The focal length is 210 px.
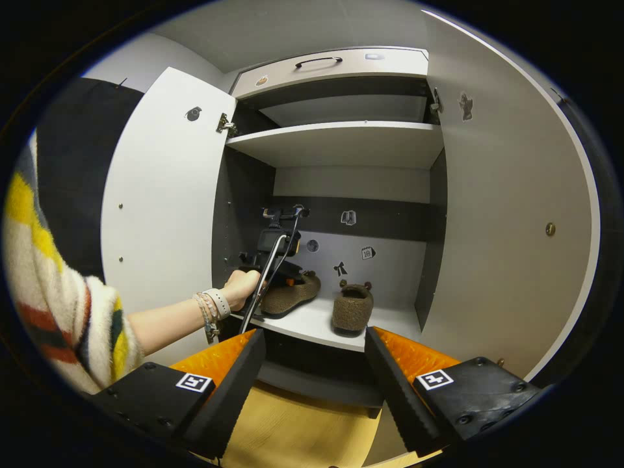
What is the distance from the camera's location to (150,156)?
265mm

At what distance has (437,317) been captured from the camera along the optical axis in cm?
23.5

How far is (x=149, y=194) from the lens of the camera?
28.4cm

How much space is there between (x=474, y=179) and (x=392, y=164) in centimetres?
39.1

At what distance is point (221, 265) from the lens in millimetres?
492

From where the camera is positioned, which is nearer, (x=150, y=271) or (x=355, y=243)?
(x=150, y=271)

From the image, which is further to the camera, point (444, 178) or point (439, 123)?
point (444, 178)

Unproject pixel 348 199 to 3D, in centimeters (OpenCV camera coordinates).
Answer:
(11.0, -11.7, 60.6)

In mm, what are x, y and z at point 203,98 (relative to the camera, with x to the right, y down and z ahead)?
(-256, -365, 332)

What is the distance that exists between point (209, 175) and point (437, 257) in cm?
54.4

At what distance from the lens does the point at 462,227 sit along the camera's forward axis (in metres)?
0.21

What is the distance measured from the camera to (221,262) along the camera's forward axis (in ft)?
1.61

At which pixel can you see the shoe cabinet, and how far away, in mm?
[350, 143], 424 mm

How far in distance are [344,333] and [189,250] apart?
0.38 metres

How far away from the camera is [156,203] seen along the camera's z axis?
0.30 meters

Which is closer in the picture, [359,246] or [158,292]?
[158,292]

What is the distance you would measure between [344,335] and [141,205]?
47.5 cm

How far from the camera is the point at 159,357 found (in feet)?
0.88
